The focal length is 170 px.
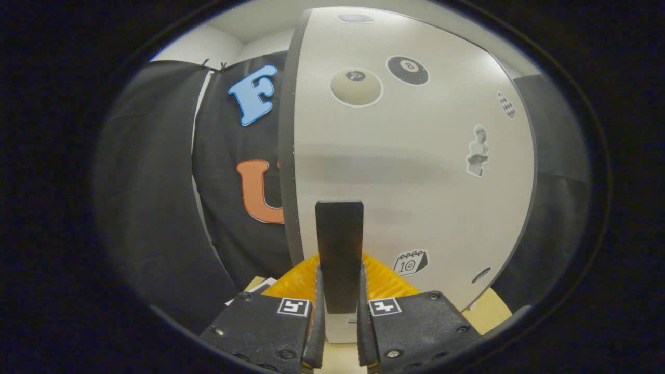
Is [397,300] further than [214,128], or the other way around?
[214,128]

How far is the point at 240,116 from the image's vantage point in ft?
1.90

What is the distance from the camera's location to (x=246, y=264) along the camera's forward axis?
0.61m

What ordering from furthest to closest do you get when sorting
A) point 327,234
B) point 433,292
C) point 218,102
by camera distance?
point 218,102 → point 327,234 → point 433,292

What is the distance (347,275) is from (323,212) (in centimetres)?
6.0

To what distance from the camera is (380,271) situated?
0.337ft

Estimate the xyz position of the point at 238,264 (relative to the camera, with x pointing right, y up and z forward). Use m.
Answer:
(-0.469, -0.410, 0.609)

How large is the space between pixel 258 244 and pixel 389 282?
2.184 ft

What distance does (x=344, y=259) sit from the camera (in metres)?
0.11

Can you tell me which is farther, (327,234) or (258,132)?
(258,132)

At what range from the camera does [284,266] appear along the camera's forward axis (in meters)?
0.62

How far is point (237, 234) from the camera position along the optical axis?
1.990 ft

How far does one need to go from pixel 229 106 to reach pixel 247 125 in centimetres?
18.1

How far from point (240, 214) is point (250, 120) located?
0.46 meters

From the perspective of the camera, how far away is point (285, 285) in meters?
0.09

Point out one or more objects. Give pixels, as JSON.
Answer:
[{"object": "white cabinet door", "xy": [410, 171]}]

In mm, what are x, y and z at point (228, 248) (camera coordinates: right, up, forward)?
(-505, -317, 609)

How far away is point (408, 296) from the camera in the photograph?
0.203 feet
